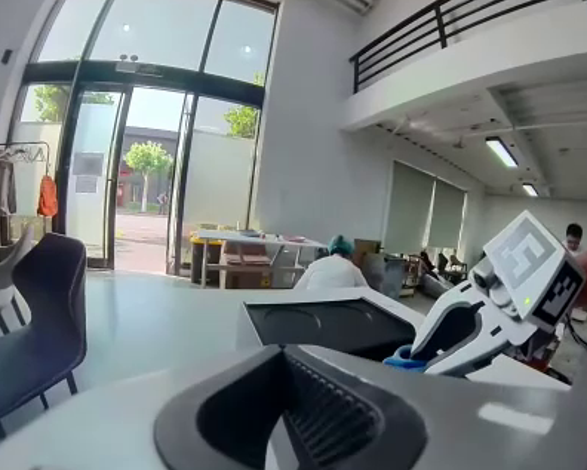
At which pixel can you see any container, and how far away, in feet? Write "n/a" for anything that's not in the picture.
<328, 323>, 1 ft

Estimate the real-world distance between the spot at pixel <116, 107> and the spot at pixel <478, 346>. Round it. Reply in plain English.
distance from the spot at pixel <116, 107> to the spot at pixel <478, 346> is roughly 12 ft

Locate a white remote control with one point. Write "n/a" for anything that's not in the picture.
n/a

